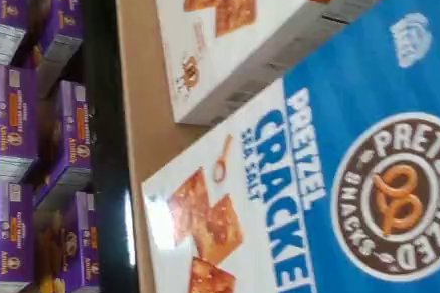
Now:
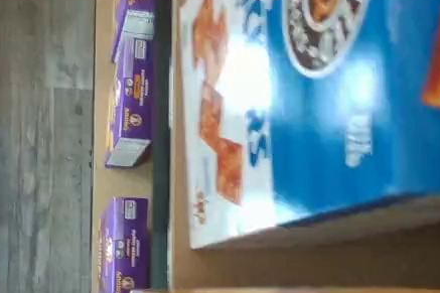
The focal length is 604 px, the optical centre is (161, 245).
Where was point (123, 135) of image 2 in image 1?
[0, 279]
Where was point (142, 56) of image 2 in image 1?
[17, 200]
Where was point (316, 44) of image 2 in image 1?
[391, 253]
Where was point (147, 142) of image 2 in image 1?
[26, 284]
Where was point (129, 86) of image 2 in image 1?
[5, 229]
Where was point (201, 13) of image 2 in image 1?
[185, 194]
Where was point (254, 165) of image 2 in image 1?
out of view
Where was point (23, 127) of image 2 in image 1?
out of view
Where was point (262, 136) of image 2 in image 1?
out of view
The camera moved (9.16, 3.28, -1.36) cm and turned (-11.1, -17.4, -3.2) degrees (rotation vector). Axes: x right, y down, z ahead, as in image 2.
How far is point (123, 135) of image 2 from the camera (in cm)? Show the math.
Match in image 1: (0, 279)
Lens distortion: small
With the camera's turn undone = (0, 279) rotated by (11.1, 17.4, 3.2) degrees = (189, 158)
Parallax in x = 189 − 123 = 66 px
Pixels from centre = 189 − 161 = 28 px
Depth = (focal length × move right − pixels from centre × move ahead) ÷ parallax = (604 × 9.16 − 28 × (-1.36)) ÷ 66 = (5532.64 − (-38.08)) ÷ 66 = 5570.72 ÷ 66 = 84.4 cm
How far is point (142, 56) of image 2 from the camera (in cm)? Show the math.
Match in image 1: (17, 200)
Lens distortion: small
With the camera's turn undone = (17, 200) rotated by (11.1, 17.4, 3.2) degrees = (208, 78)
Parallax in x = 208 − 142 = 66 px
Pixels from centre = 208 − 161 = 47 px
Depth = (focal length × move right − pixels from centre × move ahead) ÷ parallax = (604 × 9.16 − 47 × (-1.36)) ÷ 66 = (5532.64 − (-63.92)) ÷ 66 = 5596.56 ÷ 66 = 84.8 cm
